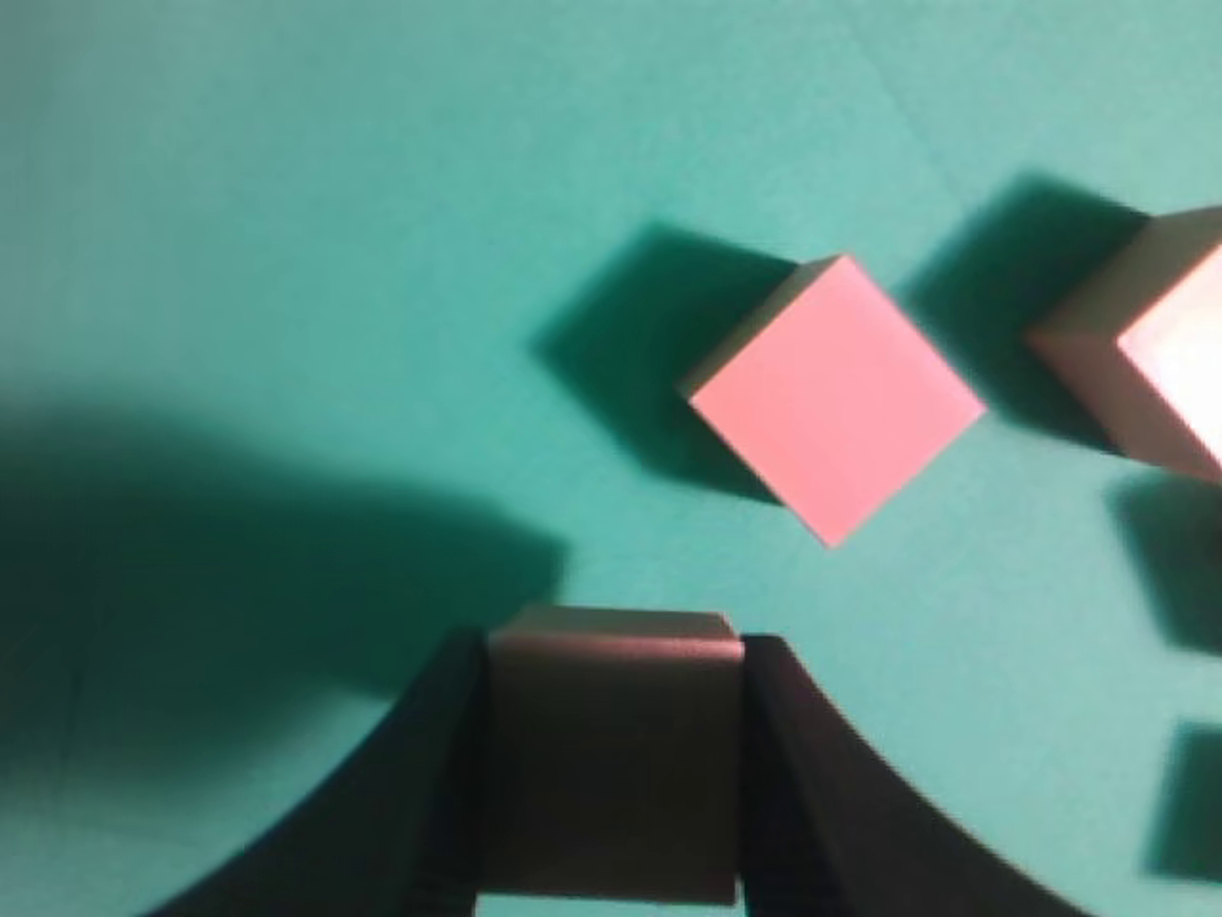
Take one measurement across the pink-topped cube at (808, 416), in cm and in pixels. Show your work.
Actual span ≈ 3.0 cm
Edge pixels: (753, 469), (909, 323)
Span in pixels = √((909 - 753)² + (469 - 323)²) = 214 px
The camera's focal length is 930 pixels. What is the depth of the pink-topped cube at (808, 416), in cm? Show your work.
Distance from the camera = focal length · actual span / span in pixels = 930 · 3.0 / 214 = 13.0 cm
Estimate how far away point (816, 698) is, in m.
0.099
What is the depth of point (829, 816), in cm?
7.9
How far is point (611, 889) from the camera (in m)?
0.109
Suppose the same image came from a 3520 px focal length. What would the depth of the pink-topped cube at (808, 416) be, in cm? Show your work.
Distance from the camera = focal length · actual span / span in pixels = 3520 · 3.0 / 214 = 49.3 cm
